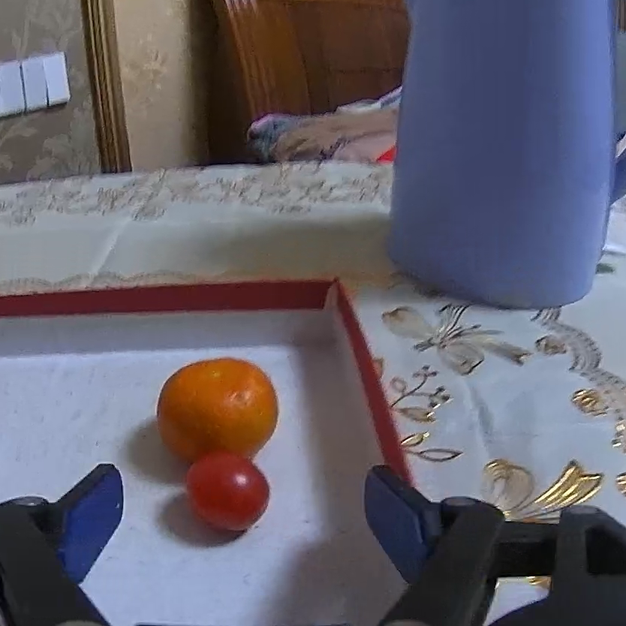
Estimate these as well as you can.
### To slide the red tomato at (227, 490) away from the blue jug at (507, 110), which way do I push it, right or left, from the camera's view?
left

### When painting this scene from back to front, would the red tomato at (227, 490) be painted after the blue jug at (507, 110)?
yes

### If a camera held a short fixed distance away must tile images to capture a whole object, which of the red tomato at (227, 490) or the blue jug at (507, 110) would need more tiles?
the blue jug

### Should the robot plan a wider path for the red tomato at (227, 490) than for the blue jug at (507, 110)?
no

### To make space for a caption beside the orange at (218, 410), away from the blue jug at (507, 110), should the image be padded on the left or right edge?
left

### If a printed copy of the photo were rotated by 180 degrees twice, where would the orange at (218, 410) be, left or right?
left

